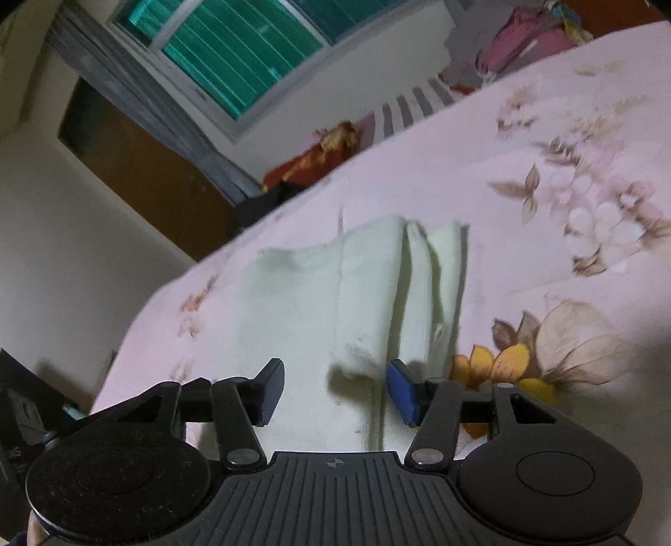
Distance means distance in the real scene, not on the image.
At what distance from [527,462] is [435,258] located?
177mm

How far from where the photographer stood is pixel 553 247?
164 millimetres

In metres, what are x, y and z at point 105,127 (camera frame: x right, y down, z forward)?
(-1.710, -1.187, 1.592)

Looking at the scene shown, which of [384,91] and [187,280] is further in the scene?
[384,91]

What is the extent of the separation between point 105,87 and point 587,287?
2.341m

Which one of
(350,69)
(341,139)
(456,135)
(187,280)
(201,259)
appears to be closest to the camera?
(456,135)

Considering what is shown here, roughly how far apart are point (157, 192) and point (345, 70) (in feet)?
5.329

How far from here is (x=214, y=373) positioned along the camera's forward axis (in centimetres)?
33.2

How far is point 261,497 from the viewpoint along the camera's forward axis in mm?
45

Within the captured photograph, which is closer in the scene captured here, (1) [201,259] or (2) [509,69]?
(2) [509,69]

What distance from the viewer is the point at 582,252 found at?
14.8cm

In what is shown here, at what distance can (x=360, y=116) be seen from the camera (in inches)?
61.98

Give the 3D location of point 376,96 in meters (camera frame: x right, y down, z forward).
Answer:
(0.213, -1.059, 1.475)

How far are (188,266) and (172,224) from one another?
1.462ft

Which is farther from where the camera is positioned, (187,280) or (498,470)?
(187,280)

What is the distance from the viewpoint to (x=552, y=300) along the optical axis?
149mm

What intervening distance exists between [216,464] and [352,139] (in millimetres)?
1376

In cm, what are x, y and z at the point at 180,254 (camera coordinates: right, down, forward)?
(-137.8, -30.4, 248.2)

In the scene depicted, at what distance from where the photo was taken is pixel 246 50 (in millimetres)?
1354

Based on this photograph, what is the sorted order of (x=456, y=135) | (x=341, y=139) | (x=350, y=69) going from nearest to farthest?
(x=456, y=135), (x=341, y=139), (x=350, y=69)

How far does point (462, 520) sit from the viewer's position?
38 mm

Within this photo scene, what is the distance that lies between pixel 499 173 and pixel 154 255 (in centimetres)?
269.4

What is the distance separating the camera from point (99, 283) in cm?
187.0
